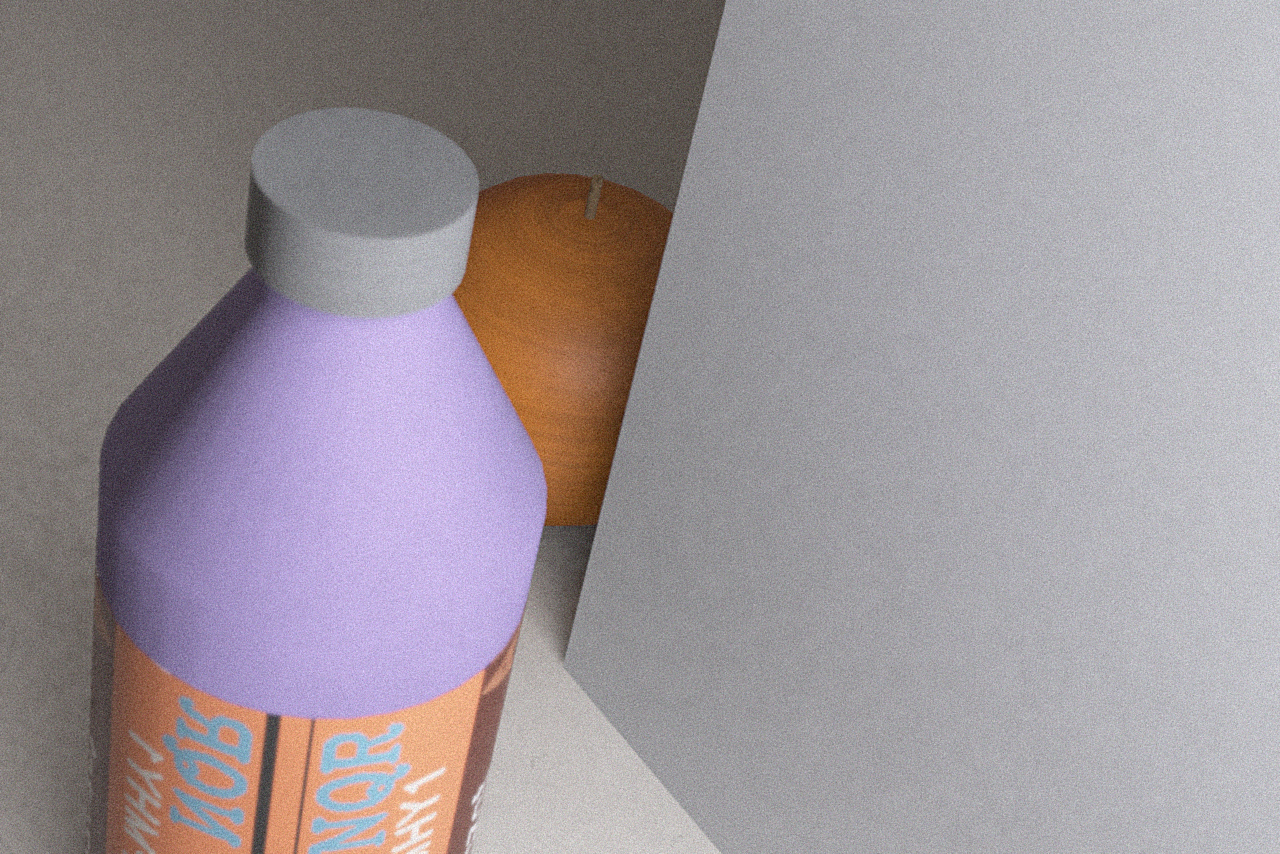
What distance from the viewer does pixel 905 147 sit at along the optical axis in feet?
1.087

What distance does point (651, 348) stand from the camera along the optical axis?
1.319ft

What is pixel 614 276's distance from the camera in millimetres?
450

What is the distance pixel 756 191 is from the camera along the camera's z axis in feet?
1.193

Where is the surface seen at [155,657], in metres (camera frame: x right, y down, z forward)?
(-0.069, 0.033, 0.302)

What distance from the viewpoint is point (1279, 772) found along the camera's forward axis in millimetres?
305

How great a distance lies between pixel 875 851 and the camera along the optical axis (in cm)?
38.9

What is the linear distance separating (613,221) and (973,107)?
154 millimetres

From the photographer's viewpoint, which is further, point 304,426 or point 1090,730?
point 1090,730

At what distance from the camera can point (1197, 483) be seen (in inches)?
11.90

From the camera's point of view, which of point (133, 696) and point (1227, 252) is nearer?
point (1227, 252)

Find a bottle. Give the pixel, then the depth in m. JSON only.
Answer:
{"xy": [315, 527], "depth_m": 0.286}

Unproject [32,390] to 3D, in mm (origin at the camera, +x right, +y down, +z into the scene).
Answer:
(-143, -9, 497)

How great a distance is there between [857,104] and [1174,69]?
6.4 centimetres

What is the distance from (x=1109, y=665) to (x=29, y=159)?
0.352 metres

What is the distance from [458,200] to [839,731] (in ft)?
0.498

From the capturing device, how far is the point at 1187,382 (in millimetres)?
299

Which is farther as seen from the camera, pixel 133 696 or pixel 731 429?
pixel 731 429
